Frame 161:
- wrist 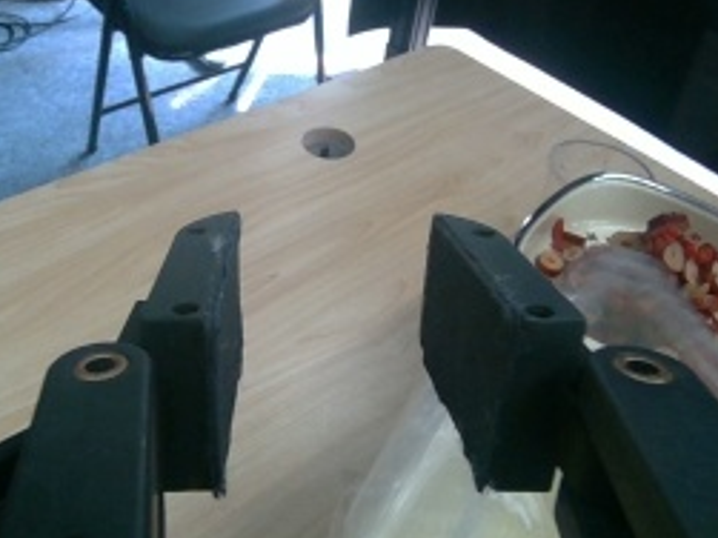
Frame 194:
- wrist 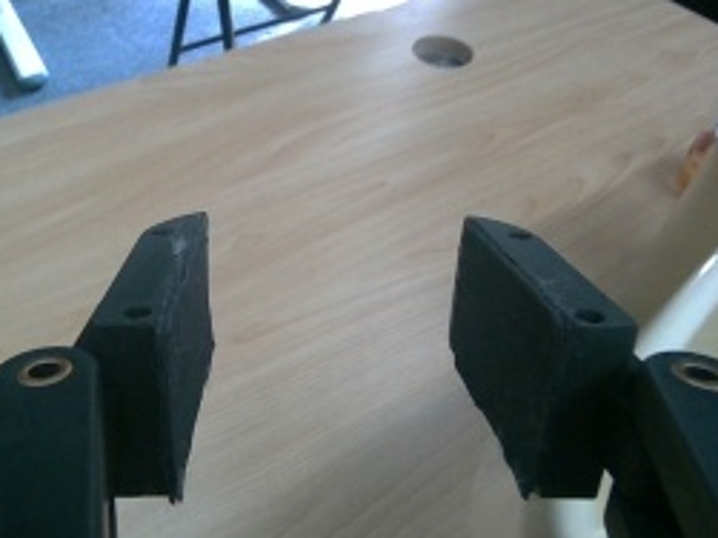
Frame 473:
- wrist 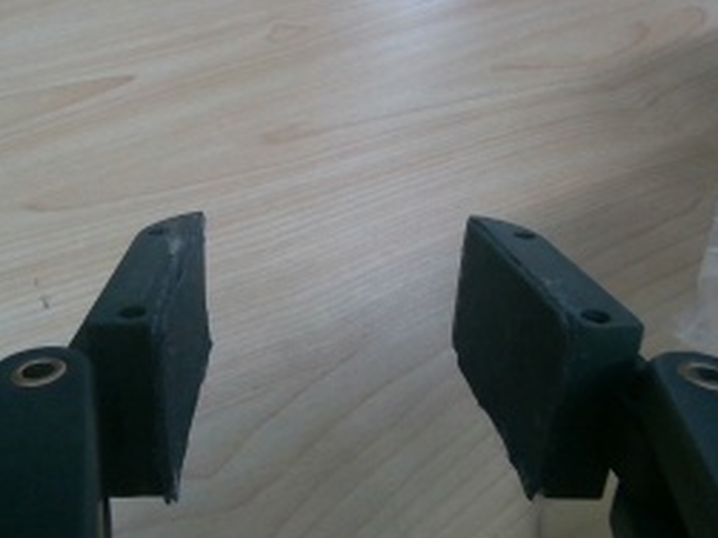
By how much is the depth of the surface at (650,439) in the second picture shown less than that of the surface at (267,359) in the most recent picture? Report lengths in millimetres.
120 millimetres
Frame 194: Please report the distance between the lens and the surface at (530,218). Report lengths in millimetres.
401 millimetres
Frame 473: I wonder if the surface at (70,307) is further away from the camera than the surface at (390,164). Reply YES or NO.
NO
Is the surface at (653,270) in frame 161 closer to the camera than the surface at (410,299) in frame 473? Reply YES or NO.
NO
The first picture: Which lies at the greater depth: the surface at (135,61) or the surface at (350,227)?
the surface at (135,61)
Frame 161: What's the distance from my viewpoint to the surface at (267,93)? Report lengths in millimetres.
1661 millimetres
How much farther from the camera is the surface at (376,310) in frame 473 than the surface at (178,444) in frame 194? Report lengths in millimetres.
128 millimetres
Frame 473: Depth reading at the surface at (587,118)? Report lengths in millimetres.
283 millimetres
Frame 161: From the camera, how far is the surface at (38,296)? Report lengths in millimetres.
414 millimetres
